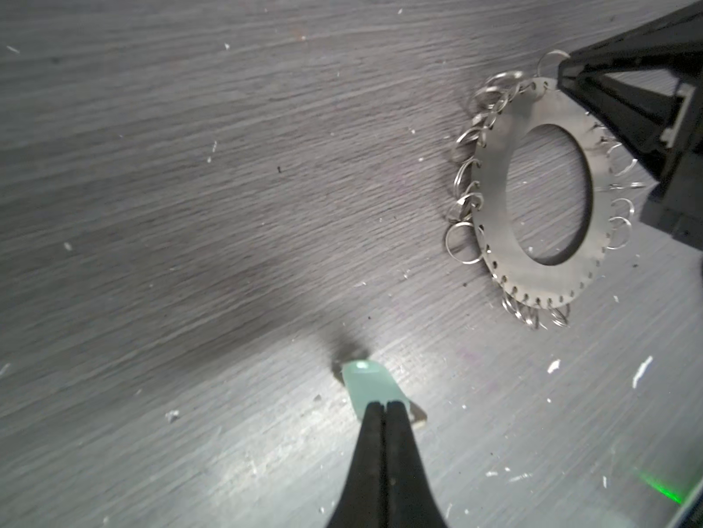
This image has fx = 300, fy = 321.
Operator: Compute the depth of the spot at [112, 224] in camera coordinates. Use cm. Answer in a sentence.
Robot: In camera coordinates, the spot at [112, 224] has a depth of 12 cm.
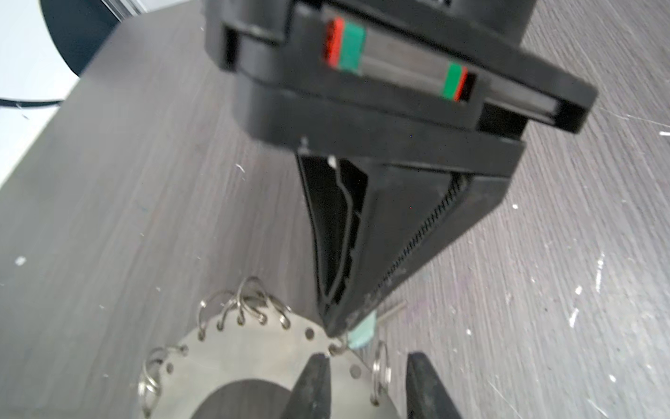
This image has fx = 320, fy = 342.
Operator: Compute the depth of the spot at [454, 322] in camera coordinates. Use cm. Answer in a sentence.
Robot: In camera coordinates, the spot at [454, 322] has a depth of 16 cm.
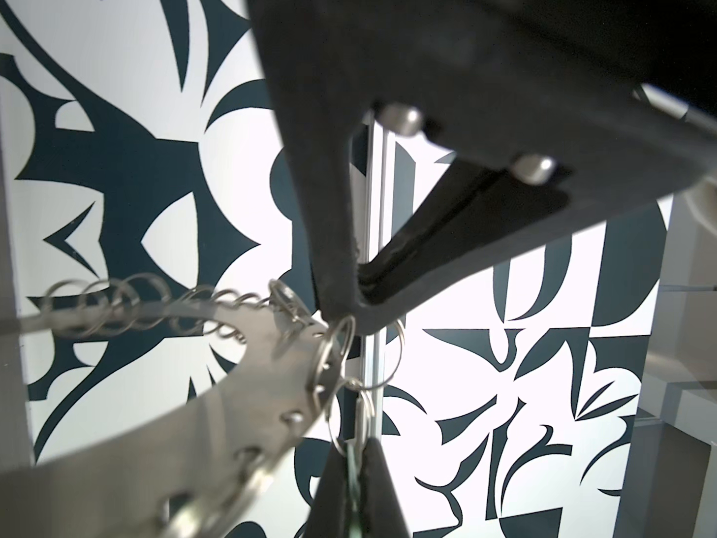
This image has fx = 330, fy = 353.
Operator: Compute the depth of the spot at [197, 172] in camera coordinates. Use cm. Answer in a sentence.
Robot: In camera coordinates, the spot at [197, 172] has a depth of 40 cm.
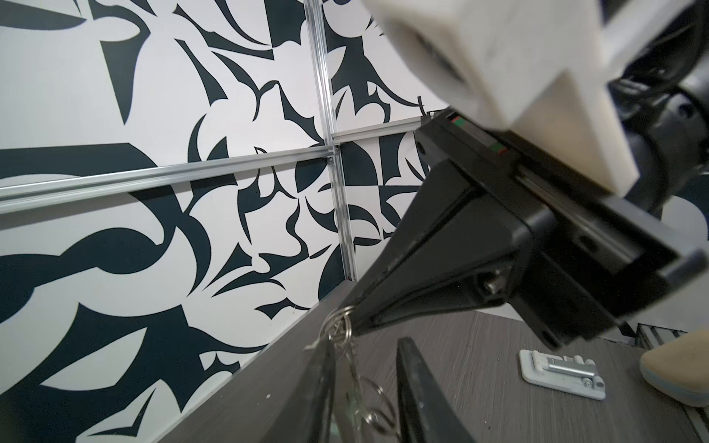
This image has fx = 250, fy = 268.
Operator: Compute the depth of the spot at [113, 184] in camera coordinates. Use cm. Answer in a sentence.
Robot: In camera coordinates, the spot at [113, 184] has a depth of 38 cm.
